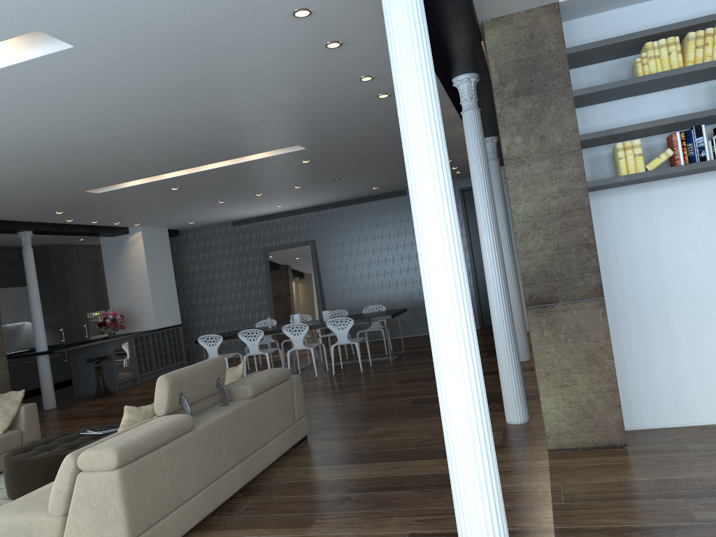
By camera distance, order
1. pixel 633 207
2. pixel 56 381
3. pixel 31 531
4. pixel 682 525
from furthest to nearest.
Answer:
pixel 56 381 → pixel 633 207 → pixel 31 531 → pixel 682 525

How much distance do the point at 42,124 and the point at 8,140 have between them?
537mm

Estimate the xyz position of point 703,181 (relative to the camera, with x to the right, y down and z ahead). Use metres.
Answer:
(2.39, -0.60, 4.29)

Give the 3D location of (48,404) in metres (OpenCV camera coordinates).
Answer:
(-4.97, 2.18, 9.96)

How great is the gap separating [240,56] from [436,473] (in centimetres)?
313

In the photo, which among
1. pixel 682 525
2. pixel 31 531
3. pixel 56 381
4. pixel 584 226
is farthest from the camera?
pixel 56 381

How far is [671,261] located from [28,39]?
4471 mm

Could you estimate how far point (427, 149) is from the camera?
7.40 ft

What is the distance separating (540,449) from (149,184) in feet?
19.9

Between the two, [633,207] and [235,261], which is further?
[235,261]

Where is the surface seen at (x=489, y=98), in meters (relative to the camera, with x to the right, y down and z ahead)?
(1.28, -1.64, 6.00)

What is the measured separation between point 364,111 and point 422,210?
4.13 meters

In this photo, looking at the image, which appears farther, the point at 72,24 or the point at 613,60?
the point at 613,60

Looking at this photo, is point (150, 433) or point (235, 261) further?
point (235, 261)

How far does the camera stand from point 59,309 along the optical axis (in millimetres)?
12933

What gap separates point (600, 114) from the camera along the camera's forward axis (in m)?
4.46

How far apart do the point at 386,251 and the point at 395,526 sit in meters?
9.58

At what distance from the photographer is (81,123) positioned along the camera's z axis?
205 inches

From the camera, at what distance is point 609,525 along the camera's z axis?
3.03 m

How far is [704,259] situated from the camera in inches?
169

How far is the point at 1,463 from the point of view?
19.4 ft

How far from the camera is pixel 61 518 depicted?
327cm

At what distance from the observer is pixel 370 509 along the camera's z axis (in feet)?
12.1
